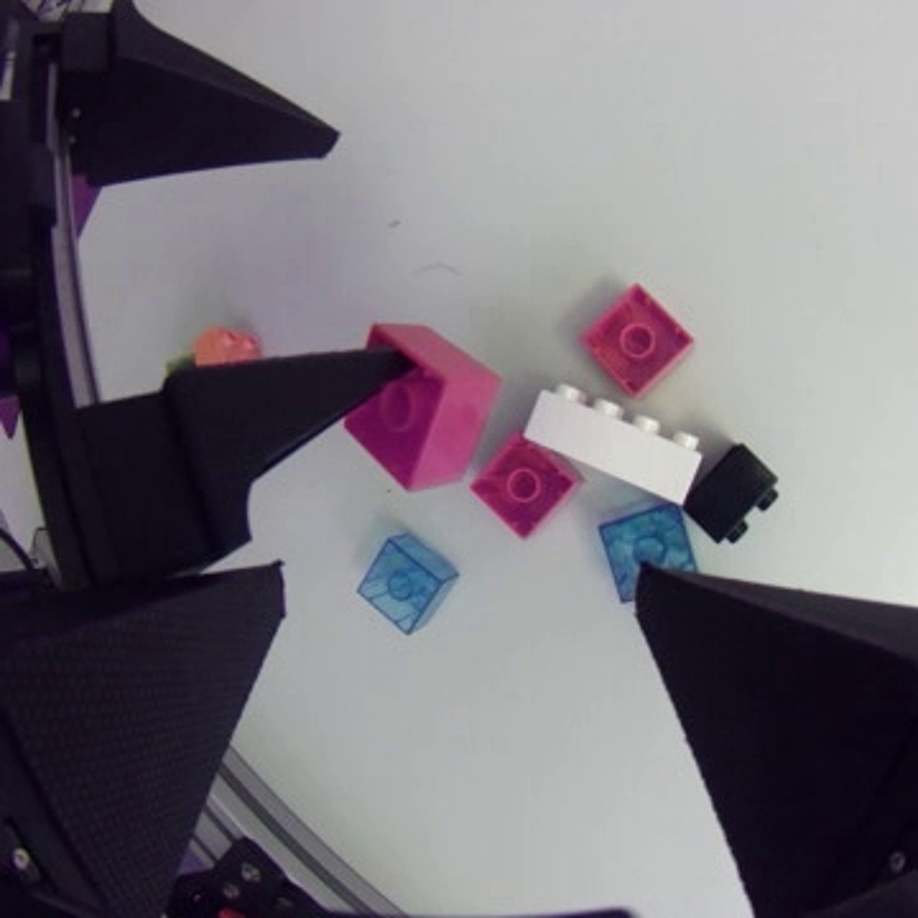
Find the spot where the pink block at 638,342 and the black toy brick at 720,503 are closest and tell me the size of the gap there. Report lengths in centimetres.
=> 4
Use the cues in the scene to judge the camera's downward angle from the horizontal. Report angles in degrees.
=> 66
